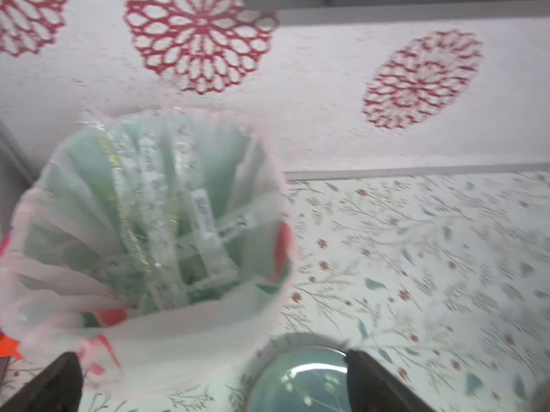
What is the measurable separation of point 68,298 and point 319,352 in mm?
338

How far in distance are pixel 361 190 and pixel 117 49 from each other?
495 mm

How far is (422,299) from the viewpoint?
493 millimetres

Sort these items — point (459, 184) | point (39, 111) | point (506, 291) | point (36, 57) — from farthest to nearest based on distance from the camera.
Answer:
point (459, 184)
point (506, 291)
point (39, 111)
point (36, 57)

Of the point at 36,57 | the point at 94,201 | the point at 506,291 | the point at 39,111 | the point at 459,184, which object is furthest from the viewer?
the point at 459,184

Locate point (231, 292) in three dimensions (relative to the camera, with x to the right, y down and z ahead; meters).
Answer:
(-0.033, 0.059, 0.201)

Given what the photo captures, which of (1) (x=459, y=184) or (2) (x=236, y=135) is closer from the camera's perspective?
(2) (x=236, y=135)

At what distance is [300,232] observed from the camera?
0.531 m

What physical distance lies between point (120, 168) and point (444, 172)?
644mm

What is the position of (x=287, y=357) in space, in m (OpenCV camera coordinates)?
(0.014, 0.200, 0.400)

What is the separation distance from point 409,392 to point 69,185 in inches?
10.83

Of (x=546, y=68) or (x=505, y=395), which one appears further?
(x=546, y=68)

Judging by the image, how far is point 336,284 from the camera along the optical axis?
1.592ft

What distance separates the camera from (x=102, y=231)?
260mm

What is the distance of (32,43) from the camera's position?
34.2 centimetres

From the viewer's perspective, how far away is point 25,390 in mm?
61

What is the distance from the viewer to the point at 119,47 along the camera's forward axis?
371 mm

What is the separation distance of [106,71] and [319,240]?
1.447 feet

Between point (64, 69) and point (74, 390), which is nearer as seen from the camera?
point (74, 390)

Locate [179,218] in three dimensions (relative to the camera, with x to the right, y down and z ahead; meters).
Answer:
(-0.095, 0.012, 0.262)

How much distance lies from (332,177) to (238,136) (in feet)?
1.245

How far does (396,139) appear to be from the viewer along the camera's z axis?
0.598 metres

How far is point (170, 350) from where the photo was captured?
16.0 centimetres
